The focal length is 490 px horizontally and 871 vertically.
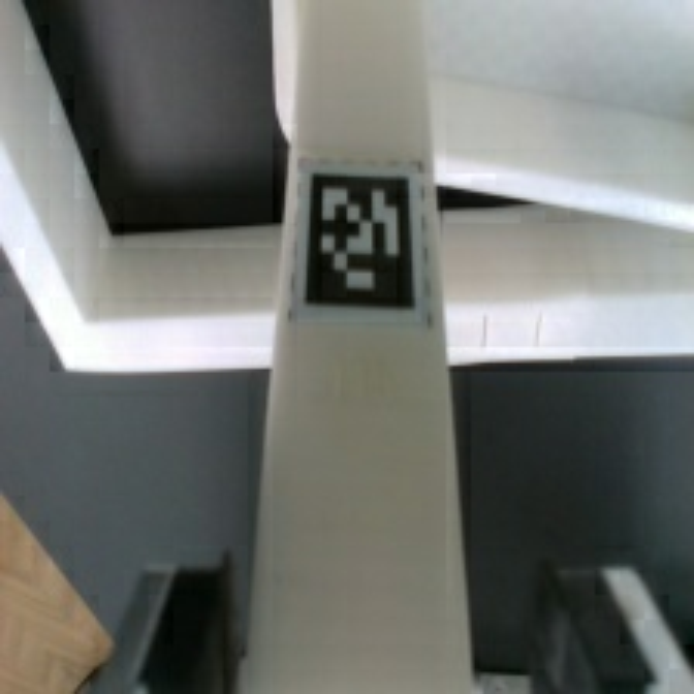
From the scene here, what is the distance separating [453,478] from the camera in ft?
0.257

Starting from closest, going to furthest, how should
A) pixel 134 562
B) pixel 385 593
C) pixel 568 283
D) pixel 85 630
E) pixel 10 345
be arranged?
pixel 385 593 < pixel 568 283 < pixel 10 345 < pixel 134 562 < pixel 85 630

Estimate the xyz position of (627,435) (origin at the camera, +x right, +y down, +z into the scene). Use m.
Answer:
(0.152, 0.029, 0.272)

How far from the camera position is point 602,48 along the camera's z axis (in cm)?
16.5

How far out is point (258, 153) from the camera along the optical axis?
0.203 meters

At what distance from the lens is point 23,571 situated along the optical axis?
2.099m

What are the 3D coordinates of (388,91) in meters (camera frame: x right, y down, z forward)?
(0.008, -0.032, 0.110)

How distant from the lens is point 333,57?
0.113 meters

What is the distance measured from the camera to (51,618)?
2217 mm

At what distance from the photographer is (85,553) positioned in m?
0.392

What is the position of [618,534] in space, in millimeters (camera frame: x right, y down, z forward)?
(173, 70, 319)

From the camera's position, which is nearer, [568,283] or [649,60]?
[649,60]

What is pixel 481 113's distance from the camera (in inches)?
6.56

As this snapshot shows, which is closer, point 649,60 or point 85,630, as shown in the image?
point 649,60

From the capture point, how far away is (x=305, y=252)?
0.306 feet

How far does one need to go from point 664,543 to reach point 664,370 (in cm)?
11.0

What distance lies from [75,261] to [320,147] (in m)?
0.149

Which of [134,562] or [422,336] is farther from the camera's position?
[134,562]

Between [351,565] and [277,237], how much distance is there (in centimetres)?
15.3

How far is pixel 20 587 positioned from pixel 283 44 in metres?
2.475

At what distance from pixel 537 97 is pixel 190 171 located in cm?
14.0

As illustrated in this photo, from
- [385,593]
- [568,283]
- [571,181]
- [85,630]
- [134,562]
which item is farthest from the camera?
[85,630]
